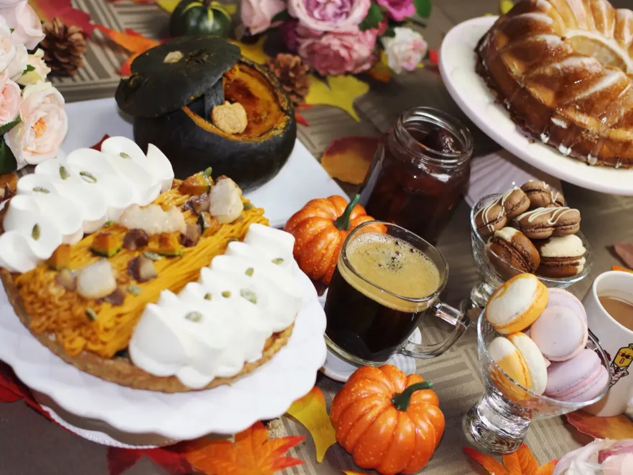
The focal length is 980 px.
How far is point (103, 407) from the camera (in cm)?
60.4
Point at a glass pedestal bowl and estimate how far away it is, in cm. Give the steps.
Location: (512, 400)
Opposite edges: (464, 432), (599, 344)
Span in pixels = √((599 − 464)² + (432 − 344)²) = 161 px
True span ≈ 11.8 cm
Distance = focal length × true span / span in pixels = 980 × 11.8 / 161 = 71.8 cm
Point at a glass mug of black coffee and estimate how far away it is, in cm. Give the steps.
Location: (387, 296)
Opposite edges: (371, 365), (401, 227)
Span in pixels = √((401 − 371)² + (365 − 227)²) = 141 px
True span ≈ 10.6 cm
Distance = focal length × true span / span in pixels = 980 × 10.6 / 141 = 73.7 cm
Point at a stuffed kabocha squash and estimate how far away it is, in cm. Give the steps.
Location: (209, 110)
Opposite edges: (131, 68), (289, 152)
Span in pixels = √((289 − 131)² + (152 − 68)²) = 179 px
True span ≈ 14.7 cm
Distance = focal length × true span / span in pixels = 980 × 14.7 / 179 = 80.5 cm
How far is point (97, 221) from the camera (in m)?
0.66
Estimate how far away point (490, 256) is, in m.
0.80
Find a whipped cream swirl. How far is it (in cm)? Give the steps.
Location: (222, 312)
Opposite edges: (147, 371), (293, 245)
Span in pixels = √((293 − 147)² + (371 − 245)²) = 193 px
True span ≈ 12.6 cm
Distance = focal length × true span / span in pixels = 980 × 12.6 / 193 = 64.0 cm
